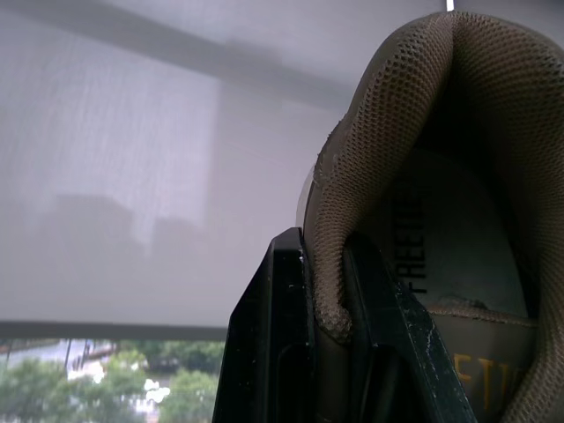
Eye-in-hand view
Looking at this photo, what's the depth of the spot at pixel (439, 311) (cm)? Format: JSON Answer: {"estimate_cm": 8.3}
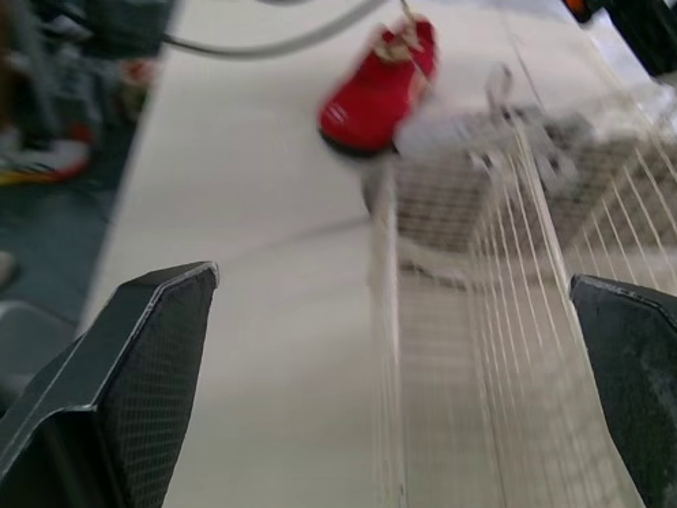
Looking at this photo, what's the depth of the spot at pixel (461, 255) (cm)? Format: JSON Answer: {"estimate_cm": 36.3}
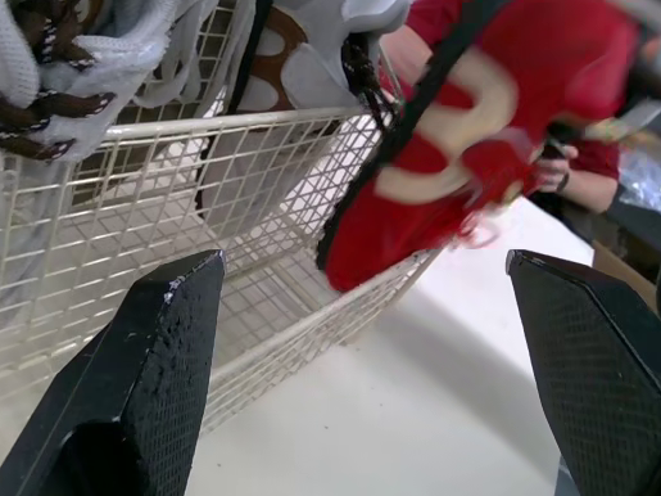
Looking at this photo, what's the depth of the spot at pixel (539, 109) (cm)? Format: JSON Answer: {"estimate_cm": 16.0}
